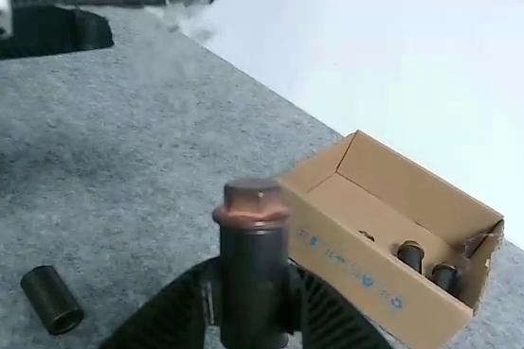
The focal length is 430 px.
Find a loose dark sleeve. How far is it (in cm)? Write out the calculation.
Pixel: (50, 300)
Edges: (32, 268), (70, 329)
Size in pixels = √((70 - 32)² + (329 - 268)²) = 72 px
Actual size ≈ 3.8 cm
Distance from the camera = focal length × actual size / size in pixels = 430 × 3.8 / 72 = 22.7 cm
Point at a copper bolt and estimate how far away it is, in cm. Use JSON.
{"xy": [254, 202], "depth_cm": 11.0}
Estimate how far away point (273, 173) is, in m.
0.394
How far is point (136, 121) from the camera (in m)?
0.388
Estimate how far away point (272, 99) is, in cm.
52.6
